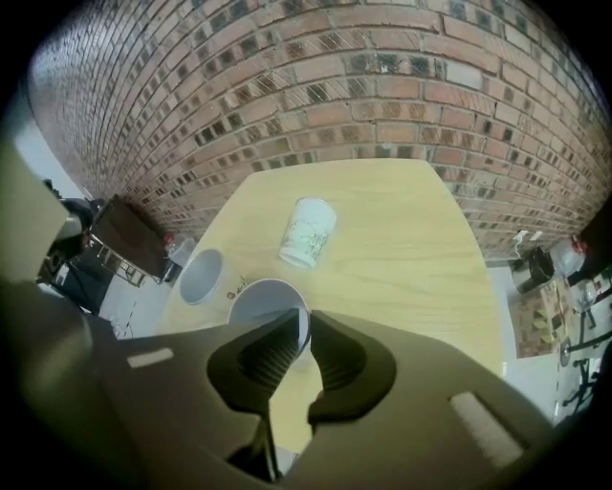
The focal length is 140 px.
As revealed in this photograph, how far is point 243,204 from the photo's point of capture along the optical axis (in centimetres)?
38.5

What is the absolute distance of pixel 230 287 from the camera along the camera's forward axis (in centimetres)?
15.9

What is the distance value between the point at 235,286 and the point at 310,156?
0.422m

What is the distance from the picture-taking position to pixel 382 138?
32.8 cm

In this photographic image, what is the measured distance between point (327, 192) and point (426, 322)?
0.301 m

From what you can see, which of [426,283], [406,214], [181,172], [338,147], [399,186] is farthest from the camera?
[181,172]

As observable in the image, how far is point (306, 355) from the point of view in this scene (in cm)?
14.9

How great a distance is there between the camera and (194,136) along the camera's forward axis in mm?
393

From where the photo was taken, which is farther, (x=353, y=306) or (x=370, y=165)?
(x=370, y=165)

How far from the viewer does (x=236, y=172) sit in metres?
0.519

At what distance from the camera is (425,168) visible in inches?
11.96

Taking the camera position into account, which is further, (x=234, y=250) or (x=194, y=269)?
(x=234, y=250)

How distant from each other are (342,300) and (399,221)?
0.560ft

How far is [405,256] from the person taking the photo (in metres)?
0.191

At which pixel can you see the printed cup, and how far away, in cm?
[308, 232], 18.8 cm

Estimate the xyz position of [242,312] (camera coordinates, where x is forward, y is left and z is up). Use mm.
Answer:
(120, 59, -69)

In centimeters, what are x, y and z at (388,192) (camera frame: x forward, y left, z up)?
(27.9, -17.8, 9.8)

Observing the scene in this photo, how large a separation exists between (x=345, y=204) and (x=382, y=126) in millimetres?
259
